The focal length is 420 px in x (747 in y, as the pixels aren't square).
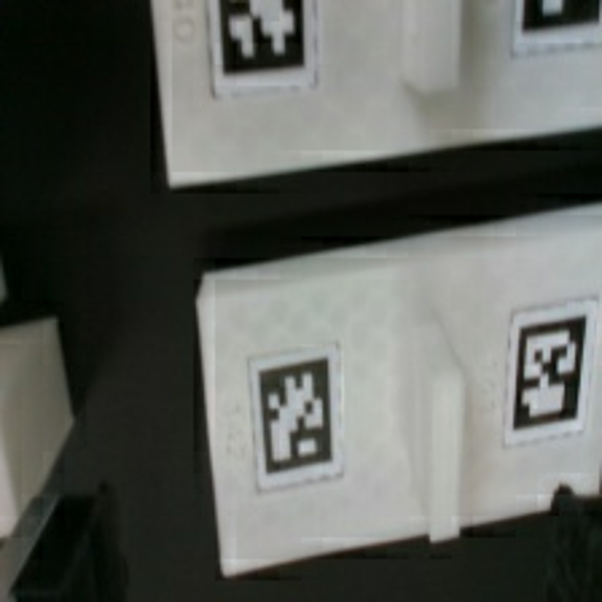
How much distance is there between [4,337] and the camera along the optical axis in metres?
0.119

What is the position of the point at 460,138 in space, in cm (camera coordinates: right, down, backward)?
(4.0, -2.3, -11.0)

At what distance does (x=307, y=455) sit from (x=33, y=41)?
96mm

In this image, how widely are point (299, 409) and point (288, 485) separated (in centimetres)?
1.5

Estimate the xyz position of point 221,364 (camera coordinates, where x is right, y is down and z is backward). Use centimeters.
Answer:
(-2.3, 1.1, -11.9)

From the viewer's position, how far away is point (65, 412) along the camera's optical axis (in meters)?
0.126

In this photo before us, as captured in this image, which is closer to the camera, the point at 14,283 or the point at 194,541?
the point at 14,283

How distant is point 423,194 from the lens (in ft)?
0.411

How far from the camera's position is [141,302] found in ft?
0.412

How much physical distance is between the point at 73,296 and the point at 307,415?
0.071 metres

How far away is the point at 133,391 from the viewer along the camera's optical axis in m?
0.131

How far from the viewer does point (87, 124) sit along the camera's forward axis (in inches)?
4.51

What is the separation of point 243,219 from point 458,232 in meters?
0.063

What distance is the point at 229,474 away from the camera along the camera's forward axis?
0.411 feet

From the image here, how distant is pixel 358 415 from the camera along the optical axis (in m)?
0.125

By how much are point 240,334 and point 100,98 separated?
51 millimetres

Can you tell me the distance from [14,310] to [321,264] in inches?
3.50

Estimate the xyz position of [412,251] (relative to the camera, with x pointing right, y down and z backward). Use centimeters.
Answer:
(3.0, -0.7, -12.1)

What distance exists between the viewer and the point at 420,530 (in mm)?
133

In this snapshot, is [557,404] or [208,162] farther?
[557,404]

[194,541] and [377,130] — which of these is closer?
[377,130]
